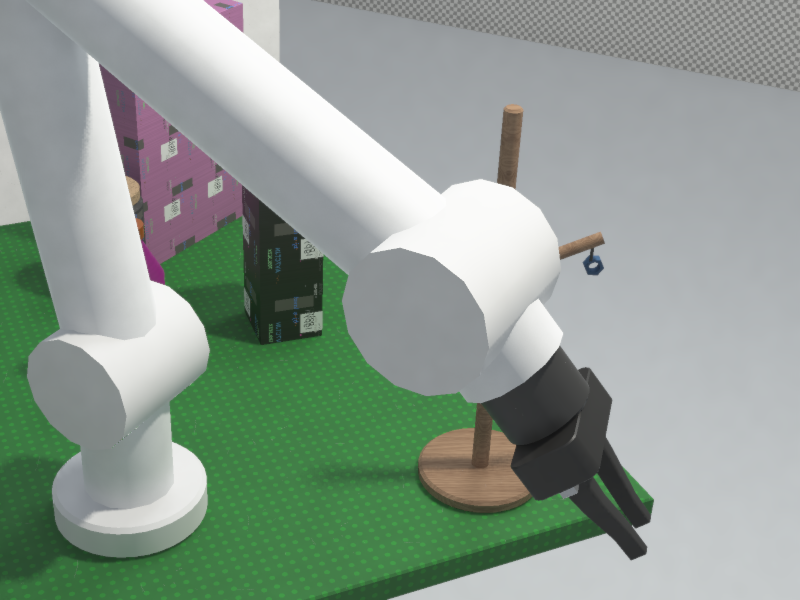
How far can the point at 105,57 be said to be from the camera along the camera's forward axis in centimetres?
92.8

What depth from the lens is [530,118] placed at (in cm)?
432.9

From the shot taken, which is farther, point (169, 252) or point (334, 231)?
point (169, 252)

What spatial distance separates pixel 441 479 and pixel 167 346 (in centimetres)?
30.8

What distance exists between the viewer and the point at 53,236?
105.3cm

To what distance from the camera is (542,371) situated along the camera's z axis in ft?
2.875

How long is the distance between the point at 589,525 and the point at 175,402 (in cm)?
44.5

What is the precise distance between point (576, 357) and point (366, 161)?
2.310 metres

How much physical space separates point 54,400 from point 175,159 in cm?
52.5

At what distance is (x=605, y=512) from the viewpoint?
90.4 cm

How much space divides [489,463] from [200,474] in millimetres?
281

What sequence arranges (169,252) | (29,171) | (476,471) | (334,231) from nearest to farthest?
1. (334,231)
2. (29,171)
3. (476,471)
4. (169,252)

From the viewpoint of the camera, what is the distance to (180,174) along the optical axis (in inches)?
62.85

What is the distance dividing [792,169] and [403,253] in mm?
3495

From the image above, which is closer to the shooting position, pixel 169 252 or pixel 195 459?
pixel 195 459

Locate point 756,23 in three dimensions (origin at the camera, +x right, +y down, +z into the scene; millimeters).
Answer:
(1237, -959, 4577)

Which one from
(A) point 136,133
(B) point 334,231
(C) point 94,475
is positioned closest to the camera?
(B) point 334,231

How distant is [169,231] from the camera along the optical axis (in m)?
1.614

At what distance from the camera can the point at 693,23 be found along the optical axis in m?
4.666

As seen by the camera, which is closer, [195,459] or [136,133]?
[195,459]

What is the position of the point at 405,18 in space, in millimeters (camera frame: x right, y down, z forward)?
(21, -1089, 5102)

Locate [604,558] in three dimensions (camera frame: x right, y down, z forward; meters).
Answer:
(0.393, 0.497, 2.538)

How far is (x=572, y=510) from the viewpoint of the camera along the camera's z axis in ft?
4.126
